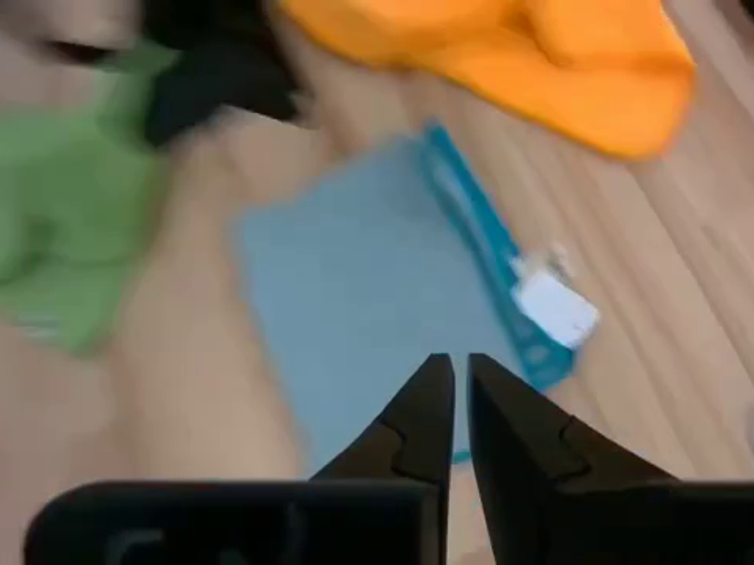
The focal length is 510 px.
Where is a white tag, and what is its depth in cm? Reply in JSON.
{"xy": [555, 306], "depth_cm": 32.8}
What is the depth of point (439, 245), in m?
0.35
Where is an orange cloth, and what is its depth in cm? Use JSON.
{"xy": [586, 68], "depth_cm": 36.6}
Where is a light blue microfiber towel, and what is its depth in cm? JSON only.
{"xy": [374, 258], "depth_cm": 35.8}
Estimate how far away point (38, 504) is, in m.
0.34
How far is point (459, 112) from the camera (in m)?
0.38
